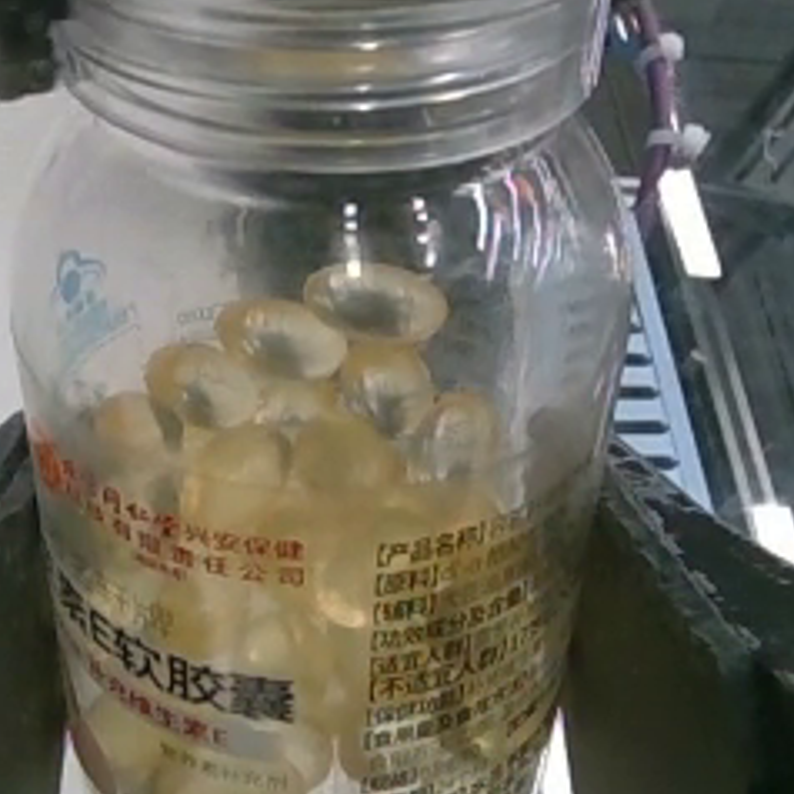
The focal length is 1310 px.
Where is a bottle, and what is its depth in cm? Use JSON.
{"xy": [325, 298], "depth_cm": 8.9}
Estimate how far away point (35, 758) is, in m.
0.117
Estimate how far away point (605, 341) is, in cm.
10.6
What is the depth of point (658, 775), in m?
0.096
